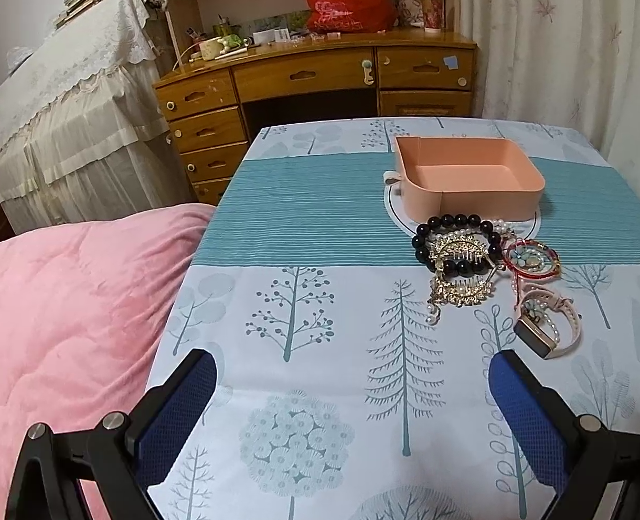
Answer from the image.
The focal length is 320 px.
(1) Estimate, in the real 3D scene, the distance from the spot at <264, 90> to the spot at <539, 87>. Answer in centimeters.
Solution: They're about 88.9 centimeters apart.
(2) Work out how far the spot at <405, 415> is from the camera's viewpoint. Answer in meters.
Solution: 0.220 meters, roughly.
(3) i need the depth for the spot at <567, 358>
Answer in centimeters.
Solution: About 21.4 centimeters from the camera.
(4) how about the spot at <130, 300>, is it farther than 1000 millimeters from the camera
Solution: Nope.
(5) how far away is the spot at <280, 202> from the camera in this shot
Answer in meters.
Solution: About 0.425 meters.
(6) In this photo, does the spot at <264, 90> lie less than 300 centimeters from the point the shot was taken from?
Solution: Yep.
